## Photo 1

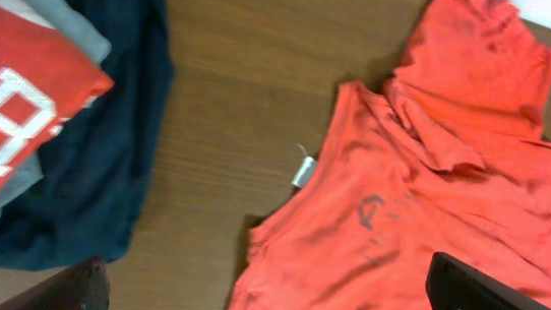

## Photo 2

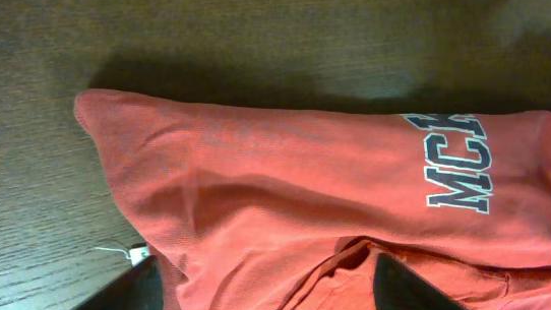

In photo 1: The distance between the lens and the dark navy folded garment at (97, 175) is 9.7 in.
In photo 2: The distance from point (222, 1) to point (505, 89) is 6.7 in.
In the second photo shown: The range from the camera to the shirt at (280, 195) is 6.5 in.
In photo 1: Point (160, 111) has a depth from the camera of 11.1 in.
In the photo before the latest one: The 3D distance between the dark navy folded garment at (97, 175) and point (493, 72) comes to 16.6 in.
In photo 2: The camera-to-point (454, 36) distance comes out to 7.0 in.
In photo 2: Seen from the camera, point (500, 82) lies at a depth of 7.6 in.
